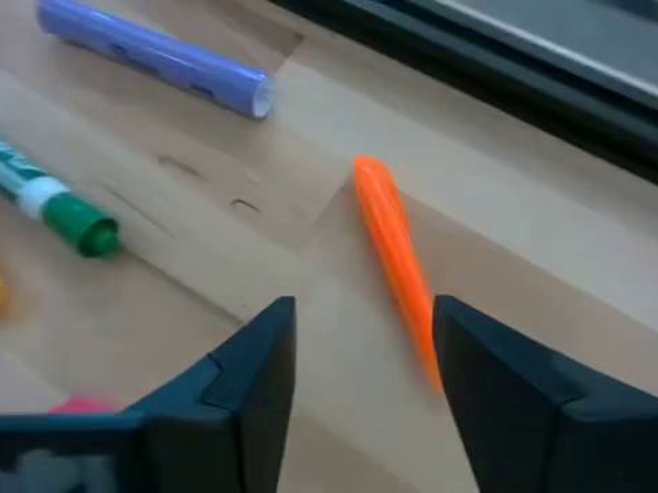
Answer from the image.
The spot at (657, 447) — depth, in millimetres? roughly 45 millimetres
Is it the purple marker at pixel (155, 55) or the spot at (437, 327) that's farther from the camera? the purple marker at pixel (155, 55)
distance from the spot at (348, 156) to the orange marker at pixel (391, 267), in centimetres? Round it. roughly 5 centimetres
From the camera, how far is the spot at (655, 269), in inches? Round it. roughly 6 inches
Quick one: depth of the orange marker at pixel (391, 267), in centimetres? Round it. roughly 16 centimetres
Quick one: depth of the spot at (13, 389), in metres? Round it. roughly 0.16 metres
